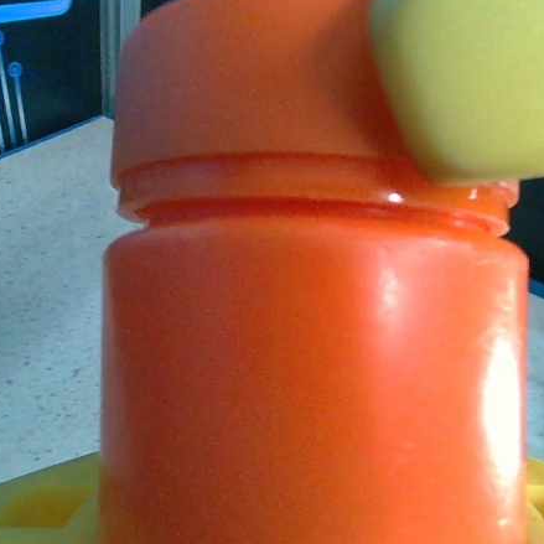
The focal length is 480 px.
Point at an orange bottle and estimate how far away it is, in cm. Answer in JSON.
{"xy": [314, 321], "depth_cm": 4.4}
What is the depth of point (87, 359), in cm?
39.7
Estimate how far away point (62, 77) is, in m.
0.65
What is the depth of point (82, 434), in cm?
34.9
